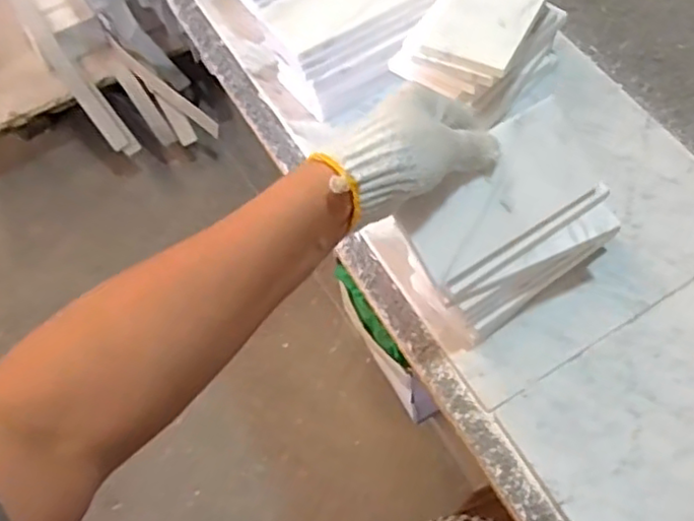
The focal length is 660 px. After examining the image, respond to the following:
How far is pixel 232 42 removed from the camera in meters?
0.754

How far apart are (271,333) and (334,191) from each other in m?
1.158

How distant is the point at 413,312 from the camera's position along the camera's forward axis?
0.548 m

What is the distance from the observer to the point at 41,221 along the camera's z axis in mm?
1816

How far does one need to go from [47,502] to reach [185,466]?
1126mm

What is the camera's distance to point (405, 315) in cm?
55.2

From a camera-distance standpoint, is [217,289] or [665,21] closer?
[217,289]

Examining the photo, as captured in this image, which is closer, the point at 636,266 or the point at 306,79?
the point at 636,266

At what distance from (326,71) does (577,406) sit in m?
0.380

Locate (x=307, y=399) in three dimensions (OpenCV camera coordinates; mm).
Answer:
(-75, 295, 1414)

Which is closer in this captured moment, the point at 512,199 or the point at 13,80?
the point at 512,199

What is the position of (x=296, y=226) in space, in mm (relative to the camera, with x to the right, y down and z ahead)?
(-25, -18, 378)

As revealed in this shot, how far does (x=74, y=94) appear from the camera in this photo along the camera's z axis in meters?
1.705

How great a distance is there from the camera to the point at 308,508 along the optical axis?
4.236 ft

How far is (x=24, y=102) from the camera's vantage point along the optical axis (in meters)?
1.677

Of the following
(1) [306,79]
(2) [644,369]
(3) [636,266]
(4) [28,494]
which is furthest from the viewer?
(1) [306,79]

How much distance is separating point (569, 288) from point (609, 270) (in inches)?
1.57

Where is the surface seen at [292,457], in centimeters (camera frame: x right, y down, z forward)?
(-10.3, 39.9, 135.4)

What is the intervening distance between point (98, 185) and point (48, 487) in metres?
1.580

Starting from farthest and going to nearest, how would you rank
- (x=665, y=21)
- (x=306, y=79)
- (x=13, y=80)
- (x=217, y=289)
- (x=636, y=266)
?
(x=13, y=80), (x=665, y=21), (x=306, y=79), (x=636, y=266), (x=217, y=289)

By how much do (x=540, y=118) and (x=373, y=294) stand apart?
0.669 ft

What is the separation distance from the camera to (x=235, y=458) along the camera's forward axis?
4.528 ft

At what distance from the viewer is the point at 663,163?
0.589m
